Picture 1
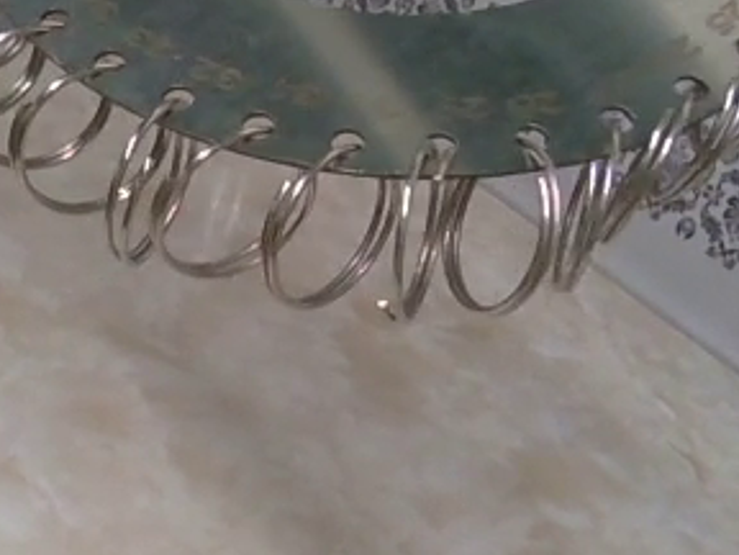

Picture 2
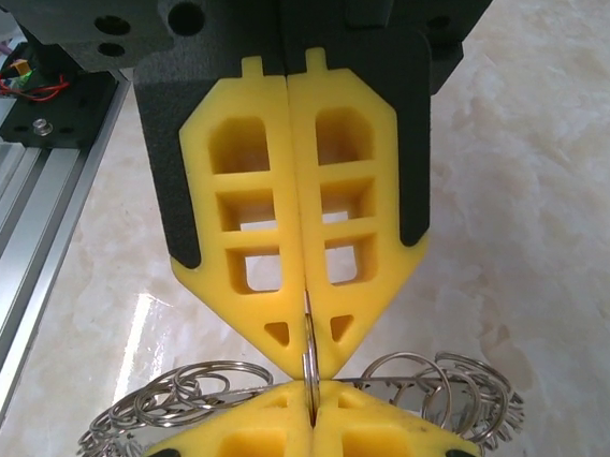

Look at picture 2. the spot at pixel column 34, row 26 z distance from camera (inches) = 3
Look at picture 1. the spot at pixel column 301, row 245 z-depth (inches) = 23
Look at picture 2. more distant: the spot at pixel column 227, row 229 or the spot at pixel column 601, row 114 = spot at pixel column 601, row 114
